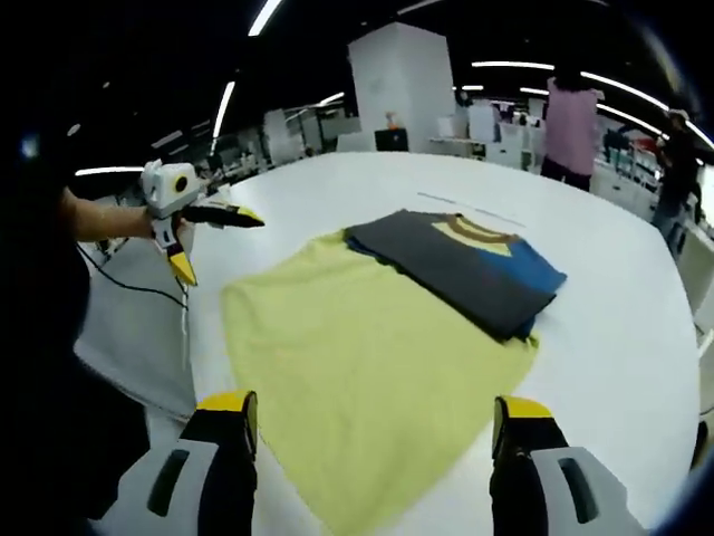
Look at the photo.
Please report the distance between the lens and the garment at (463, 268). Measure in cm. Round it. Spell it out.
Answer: twenty-nine centimetres
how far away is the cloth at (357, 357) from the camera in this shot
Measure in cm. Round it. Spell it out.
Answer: twenty-one centimetres
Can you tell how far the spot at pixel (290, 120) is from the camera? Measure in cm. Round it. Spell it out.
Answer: four hundred eleven centimetres
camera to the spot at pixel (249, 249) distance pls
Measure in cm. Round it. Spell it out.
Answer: forty-five centimetres
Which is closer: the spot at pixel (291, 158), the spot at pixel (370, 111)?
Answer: the spot at pixel (370, 111)
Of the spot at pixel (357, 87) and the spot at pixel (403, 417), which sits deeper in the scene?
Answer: the spot at pixel (357, 87)
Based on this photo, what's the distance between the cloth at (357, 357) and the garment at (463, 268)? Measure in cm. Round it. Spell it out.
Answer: eighteen centimetres
